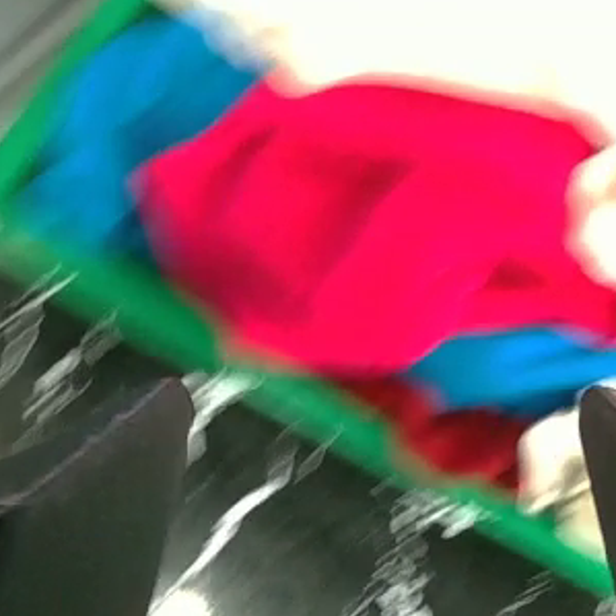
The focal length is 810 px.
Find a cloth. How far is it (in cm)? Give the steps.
Location: (357, 223)
Endpoints: (416, 89), (416, 359)
Size in pixels = 359 - 89 = 270 px
Physical size ≈ 9.0 cm
Distance from the camera = focal length * physical size / size in pixels = 810 * 9.0 / 270 = 27.0 cm
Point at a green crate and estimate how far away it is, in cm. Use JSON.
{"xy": [106, 289], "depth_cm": 26.1}
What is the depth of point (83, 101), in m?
0.25
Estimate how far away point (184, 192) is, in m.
0.27
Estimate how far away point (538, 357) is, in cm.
30.5
